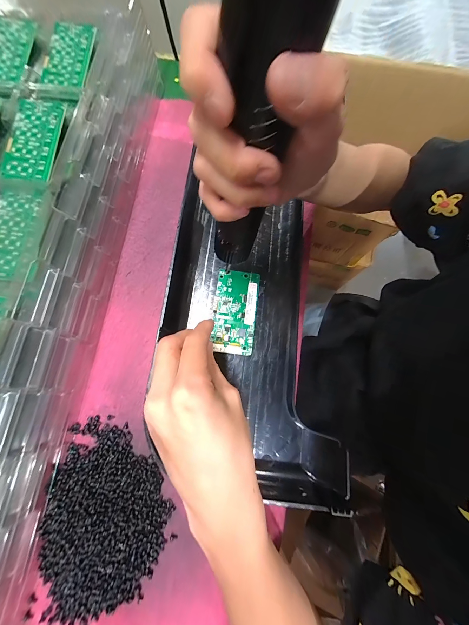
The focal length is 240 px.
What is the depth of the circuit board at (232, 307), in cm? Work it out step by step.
Edges: (238, 271), (229, 353)
Physical size ≈ 9.3 cm
Size in the image = √((238 - 229)² + (353 - 271)²) = 82 px
Distance = focal length · physical size / size in the image = 240 · 9.3 / 82 = 27.2 cm
